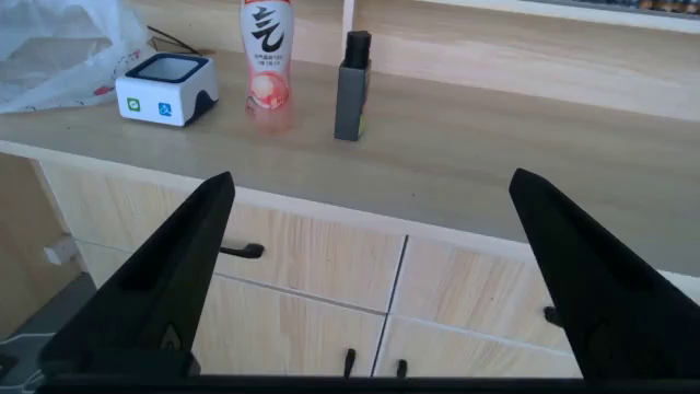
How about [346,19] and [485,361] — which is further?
[346,19]

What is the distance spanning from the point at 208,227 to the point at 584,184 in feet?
1.660

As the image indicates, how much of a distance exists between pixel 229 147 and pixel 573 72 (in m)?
0.653

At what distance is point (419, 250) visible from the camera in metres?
0.381

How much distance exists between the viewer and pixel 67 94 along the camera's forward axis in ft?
1.650

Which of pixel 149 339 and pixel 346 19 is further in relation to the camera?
pixel 346 19

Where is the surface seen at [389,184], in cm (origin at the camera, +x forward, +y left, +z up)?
(41.7, -5.2, 1.7)

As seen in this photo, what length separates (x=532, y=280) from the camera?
1.220 ft

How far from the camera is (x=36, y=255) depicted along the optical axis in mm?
1227

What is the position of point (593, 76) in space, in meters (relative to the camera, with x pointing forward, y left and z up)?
(0.674, -0.475, 0.237)

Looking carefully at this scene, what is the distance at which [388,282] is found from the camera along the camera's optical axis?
0.417 m

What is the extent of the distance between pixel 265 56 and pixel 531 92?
55.5cm

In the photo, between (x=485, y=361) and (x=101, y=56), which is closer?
(x=485, y=361)

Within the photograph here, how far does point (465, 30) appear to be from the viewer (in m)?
0.682

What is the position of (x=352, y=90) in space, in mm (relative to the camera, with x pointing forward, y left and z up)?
(445, -9, 136)

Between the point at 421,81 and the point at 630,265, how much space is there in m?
0.682

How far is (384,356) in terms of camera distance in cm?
50.5

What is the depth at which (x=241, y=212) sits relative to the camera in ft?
1.293

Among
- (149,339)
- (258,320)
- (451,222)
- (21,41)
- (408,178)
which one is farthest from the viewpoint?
(21,41)

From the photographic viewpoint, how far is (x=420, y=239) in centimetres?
37.3

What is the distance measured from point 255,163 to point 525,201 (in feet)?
1.192

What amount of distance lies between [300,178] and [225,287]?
0.193m

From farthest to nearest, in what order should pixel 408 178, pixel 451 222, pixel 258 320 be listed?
pixel 258 320, pixel 408 178, pixel 451 222
